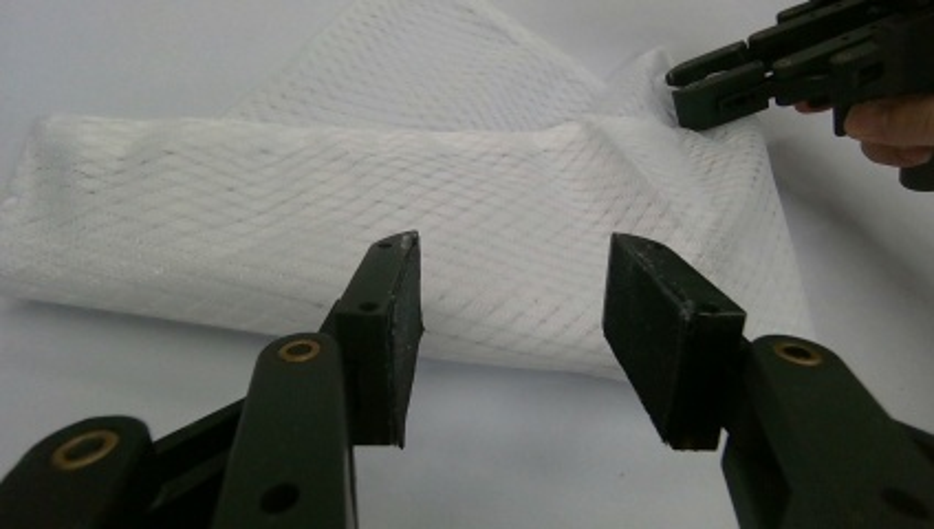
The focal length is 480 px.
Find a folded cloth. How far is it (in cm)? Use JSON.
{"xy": [331, 221], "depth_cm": 16.2}
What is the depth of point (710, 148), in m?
0.245
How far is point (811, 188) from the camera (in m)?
0.291
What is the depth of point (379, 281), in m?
0.086
